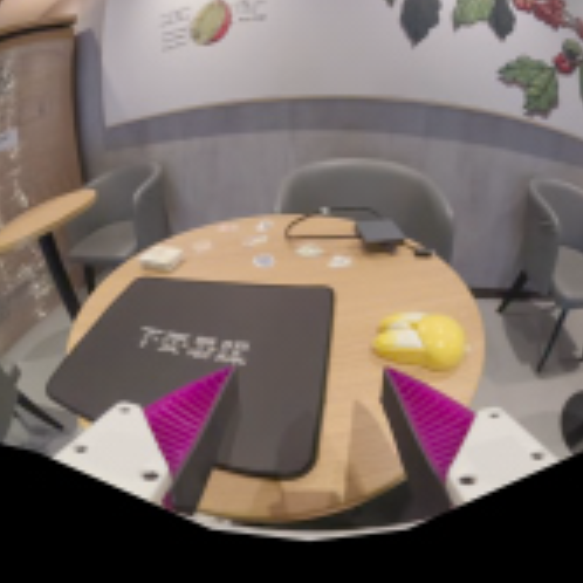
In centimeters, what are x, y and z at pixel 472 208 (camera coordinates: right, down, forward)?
(92.0, -40.5, 133.0)

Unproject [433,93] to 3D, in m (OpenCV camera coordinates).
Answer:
(0.609, -0.846, 1.015)

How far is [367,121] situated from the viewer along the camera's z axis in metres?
1.200

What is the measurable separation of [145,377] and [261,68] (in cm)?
137.2

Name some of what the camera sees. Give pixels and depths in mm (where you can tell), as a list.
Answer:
- leafy plant mural (461, 5)
- round wooden table (356, 314): 354 mm
- pale back wall (303, 29): 961 mm

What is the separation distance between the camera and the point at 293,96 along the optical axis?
1.178 metres

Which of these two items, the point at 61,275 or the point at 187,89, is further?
the point at 187,89

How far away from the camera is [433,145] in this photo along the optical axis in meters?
1.191

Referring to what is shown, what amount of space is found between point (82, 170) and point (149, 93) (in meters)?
0.876

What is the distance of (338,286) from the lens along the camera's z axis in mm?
403

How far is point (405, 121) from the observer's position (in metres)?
1.155

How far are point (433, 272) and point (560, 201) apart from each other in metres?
1.365

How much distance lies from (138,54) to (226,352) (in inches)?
68.35

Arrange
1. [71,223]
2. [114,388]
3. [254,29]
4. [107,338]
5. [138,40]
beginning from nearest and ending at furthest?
[114,388] < [107,338] < [254,29] < [138,40] < [71,223]

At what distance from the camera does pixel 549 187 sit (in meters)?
1.031

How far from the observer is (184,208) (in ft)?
5.604

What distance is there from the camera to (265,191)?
153.0cm

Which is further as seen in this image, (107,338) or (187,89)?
(187,89)
